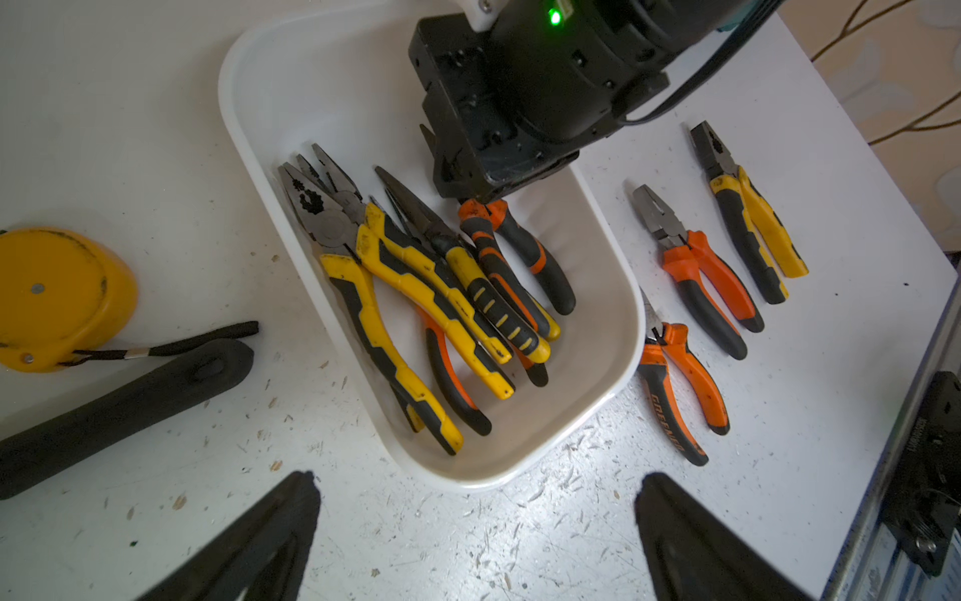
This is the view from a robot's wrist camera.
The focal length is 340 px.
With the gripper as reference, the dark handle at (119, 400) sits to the left.
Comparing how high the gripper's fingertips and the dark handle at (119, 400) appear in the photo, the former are lower.
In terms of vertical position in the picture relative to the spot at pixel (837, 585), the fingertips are further up.
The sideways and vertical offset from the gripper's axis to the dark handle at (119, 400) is 176 mm left and 28 mm down.
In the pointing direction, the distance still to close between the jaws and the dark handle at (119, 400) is 62 mm.
